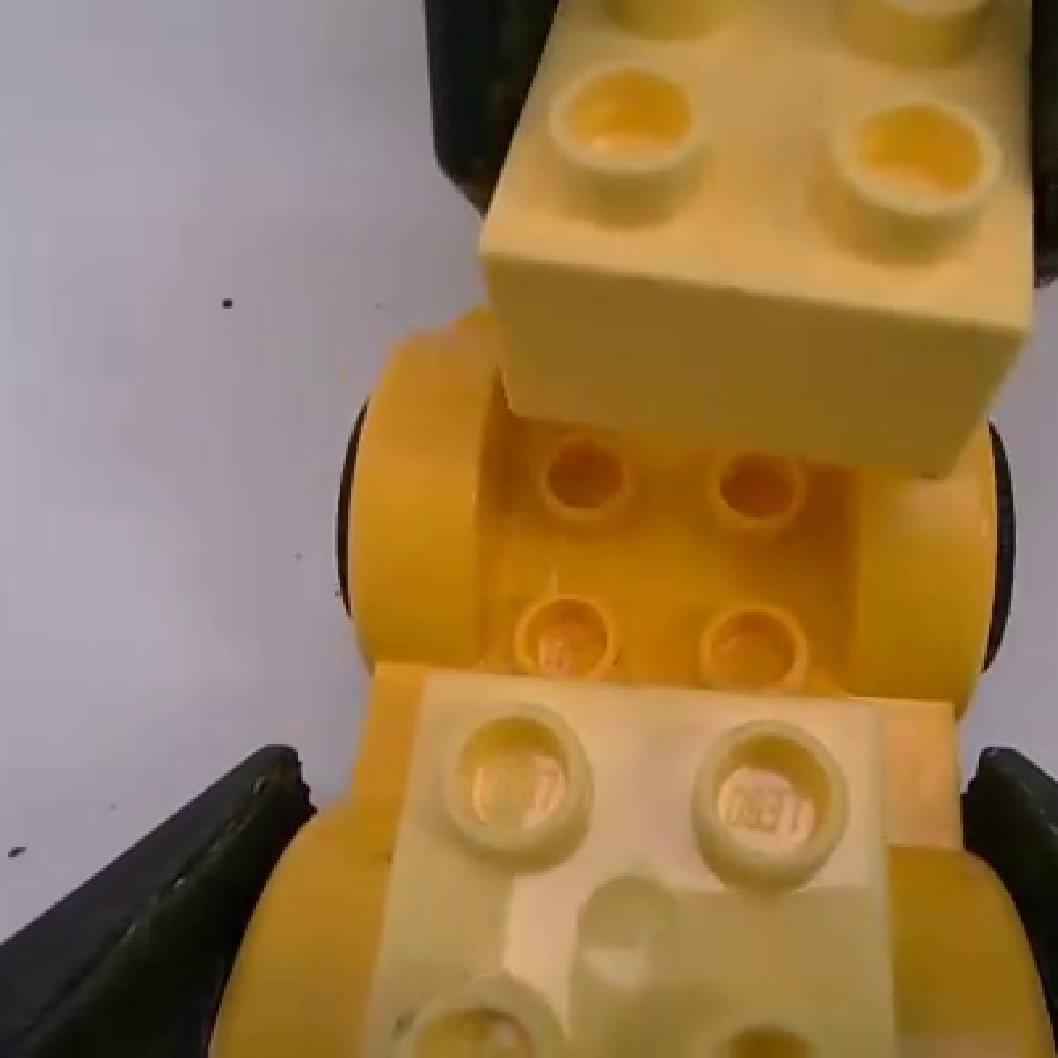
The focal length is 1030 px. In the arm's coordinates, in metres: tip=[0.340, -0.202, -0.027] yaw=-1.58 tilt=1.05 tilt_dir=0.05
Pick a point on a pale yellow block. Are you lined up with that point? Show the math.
Pale yellow block: at (637, 914)
Going straight down, the gripper lands at: (626, 808)
Error right in the picture ≈ 0.003 m
Error up in the picture ≈ -0.013 m
Picture right, in the arm's axes = (cos(yaw), sin(yaw)) = (cos(-1.58), sin(-1.58)) = (-0.009, -1.000)
Picture up, in the arm's axes = (-sin(yaw), cos(yaw)) = (1.000, -0.009)
Move = error right × picture right + error up × picture up = 0.003 × (-0.009, -1.000) + (-0.013) × (1.000, -0.009) = (-0.013, -0.003) m
Target = tip + move = (0.340, -0.202) + (-0.013, -0.003) = (0.327, -0.205) m
Length of the move = √((-0.013)² + (-0.003)²) = 0.013 m
Lined up (within 0.02 m)? 0.013 < 0.02, so yes
